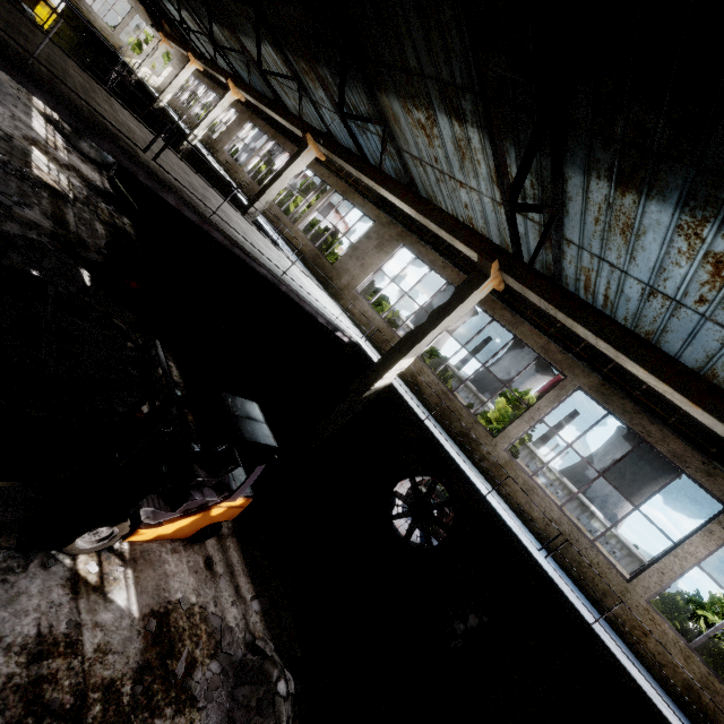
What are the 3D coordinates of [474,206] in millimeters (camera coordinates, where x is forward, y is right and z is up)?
(11461, 3564, 4925)

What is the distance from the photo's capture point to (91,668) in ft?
13.3

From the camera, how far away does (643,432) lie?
8.67m

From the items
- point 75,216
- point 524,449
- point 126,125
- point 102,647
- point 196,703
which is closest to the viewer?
point 102,647

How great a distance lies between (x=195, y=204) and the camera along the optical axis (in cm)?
598

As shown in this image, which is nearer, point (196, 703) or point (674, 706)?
point (196, 703)

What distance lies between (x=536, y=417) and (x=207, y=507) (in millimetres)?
8334

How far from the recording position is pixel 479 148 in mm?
8953

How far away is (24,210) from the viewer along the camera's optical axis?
32.0 feet

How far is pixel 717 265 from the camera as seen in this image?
594 centimetres

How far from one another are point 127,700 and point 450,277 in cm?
1238

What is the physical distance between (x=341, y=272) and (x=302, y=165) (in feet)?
14.5

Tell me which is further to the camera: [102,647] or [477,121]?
[477,121]

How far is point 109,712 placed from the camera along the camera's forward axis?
3908 mm

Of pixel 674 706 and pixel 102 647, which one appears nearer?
pixel 102 647

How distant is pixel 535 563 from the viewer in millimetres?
6812

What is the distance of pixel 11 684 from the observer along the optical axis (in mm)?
3516

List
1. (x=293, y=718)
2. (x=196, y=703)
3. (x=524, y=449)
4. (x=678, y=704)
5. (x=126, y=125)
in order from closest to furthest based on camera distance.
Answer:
(x=196, y=703) < (x=293, y=718) < (x=126, y=125) < (x=678, y=704) < (x=524, y=449)

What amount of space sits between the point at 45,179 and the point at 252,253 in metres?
10.8

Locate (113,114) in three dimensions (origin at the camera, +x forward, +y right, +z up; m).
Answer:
(6.16, -4.22, 4.20)

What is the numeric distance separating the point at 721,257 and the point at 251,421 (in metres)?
7.96

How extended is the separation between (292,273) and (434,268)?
18.4 ft

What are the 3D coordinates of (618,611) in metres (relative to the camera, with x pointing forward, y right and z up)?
(7.80, 5.52, -5.37)
